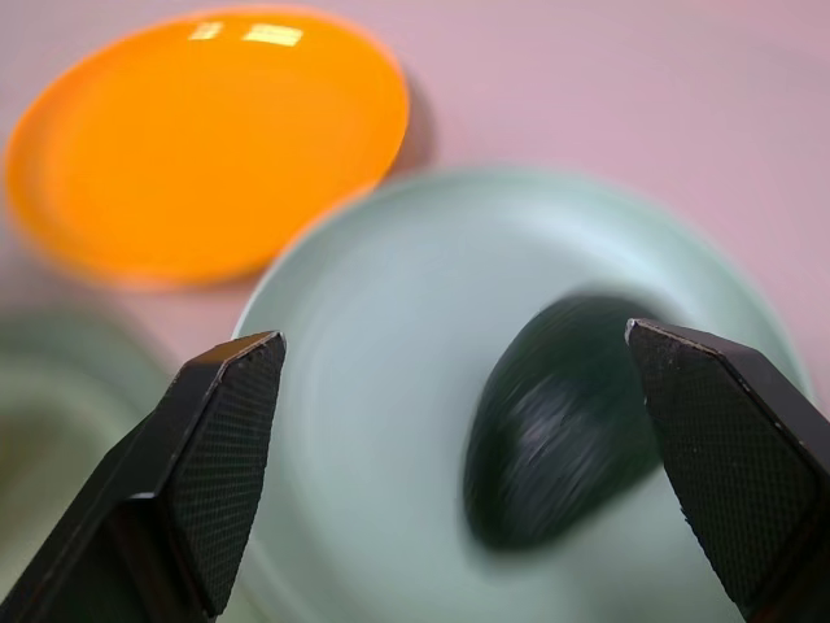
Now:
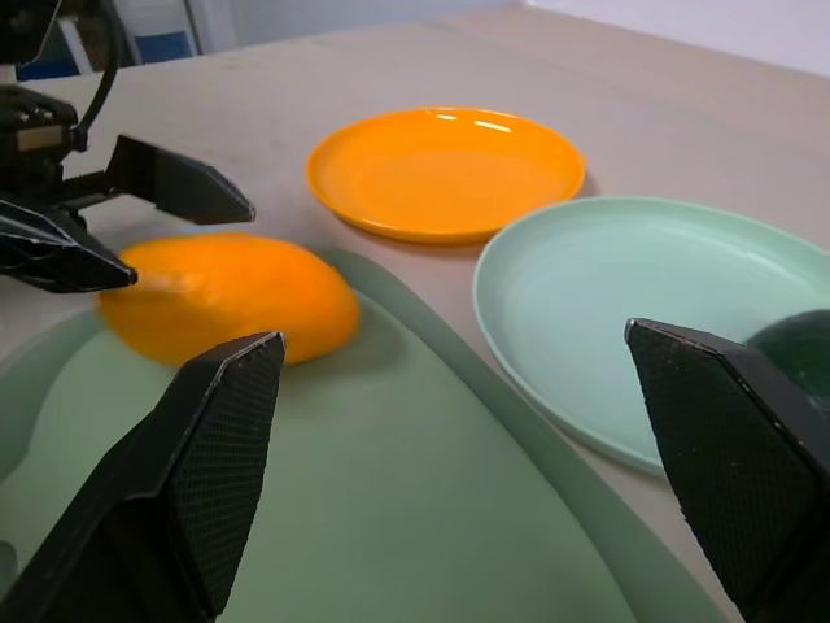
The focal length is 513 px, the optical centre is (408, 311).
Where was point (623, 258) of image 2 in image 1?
[454, 256]
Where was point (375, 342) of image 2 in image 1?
hidden
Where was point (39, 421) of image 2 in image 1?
out of view
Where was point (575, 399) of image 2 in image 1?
[375, 519]
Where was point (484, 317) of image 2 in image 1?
hidden
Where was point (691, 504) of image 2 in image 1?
on the gripper
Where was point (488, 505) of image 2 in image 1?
out of view
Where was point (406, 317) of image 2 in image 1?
hidden
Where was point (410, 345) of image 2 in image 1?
hidden
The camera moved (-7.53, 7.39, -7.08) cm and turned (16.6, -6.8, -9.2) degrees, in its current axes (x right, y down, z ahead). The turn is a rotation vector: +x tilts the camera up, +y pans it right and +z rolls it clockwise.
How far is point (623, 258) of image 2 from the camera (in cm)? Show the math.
Same point in image 1: (454, 256)
Lens distortion: small
Corrected for the turn = (454, 256) rotated by (-16.6, 6.8, 9.2) degrees = (514, 419)
Parallax in y = 419 - 258 = 161 px
Pixels from centre = 419 - 311 = 108 px
Depth = (focal length * move down - pixels from centre * move ahead) / parallax = (513 * 7.39 - 108 * (-7.08)) / 161 = (3791.07 - (-764.64)) / 161 = 4555.71 / 161 = 28.3 cm
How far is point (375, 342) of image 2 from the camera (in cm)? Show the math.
Same point in image 1: hidden, so can't triangulate
Depth ≈ 24.1 cm
